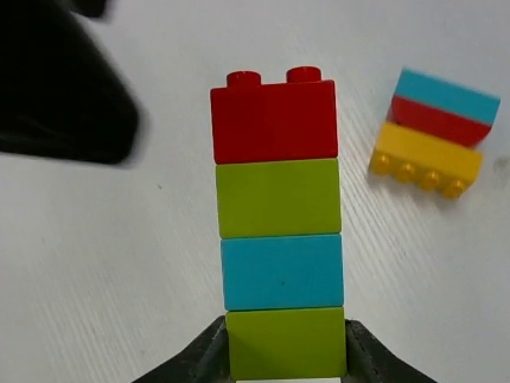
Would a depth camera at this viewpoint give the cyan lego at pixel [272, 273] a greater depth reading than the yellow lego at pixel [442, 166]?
No.

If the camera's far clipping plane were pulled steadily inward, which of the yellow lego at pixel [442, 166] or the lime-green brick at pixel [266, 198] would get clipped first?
The yellow lego.

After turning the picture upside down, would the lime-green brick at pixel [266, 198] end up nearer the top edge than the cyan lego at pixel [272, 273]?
No.

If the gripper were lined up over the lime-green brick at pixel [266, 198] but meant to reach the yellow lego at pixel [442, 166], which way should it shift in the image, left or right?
Right.

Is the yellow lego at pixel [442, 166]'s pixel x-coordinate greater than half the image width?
Yes.

